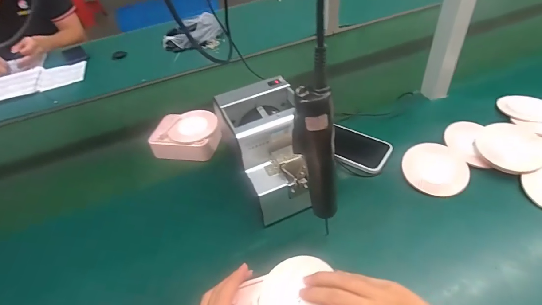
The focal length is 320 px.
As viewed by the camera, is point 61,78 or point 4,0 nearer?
point 61,78

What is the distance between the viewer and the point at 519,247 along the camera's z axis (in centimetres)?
44.6

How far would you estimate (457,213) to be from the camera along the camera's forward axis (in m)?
0.494

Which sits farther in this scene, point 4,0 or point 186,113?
point 4,0

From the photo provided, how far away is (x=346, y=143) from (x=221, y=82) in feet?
1.642

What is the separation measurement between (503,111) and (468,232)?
294mm

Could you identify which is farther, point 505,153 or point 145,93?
point 145,93

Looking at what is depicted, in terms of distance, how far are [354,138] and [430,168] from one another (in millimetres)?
134

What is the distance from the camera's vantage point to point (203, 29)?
98.9cm

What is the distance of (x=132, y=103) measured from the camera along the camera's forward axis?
860 millimetres

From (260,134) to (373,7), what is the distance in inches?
59.07

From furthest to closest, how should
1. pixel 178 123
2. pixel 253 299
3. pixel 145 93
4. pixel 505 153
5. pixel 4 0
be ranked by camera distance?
pixel 4 0, pixel 145 93, pixel 178 123, pixel 505 153, pixel 253 299

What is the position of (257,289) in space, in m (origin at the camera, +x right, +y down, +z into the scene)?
(-0.016, 0.167, 0.391)

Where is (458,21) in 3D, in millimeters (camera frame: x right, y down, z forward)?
(333, -234, 571)

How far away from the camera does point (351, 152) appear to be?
56.9 centimetres

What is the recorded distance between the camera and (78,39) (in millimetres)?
1210

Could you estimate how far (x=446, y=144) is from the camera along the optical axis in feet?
1.838

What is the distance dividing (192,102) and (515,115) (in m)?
0.765

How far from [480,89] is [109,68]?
979 millimetres

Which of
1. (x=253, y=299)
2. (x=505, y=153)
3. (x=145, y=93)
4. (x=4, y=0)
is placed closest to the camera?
(x=253, y=299)

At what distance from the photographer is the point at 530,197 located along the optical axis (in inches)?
19.13

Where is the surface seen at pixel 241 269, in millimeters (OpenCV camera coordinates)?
(-35, 140, 385)

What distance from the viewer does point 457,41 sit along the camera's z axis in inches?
23.69
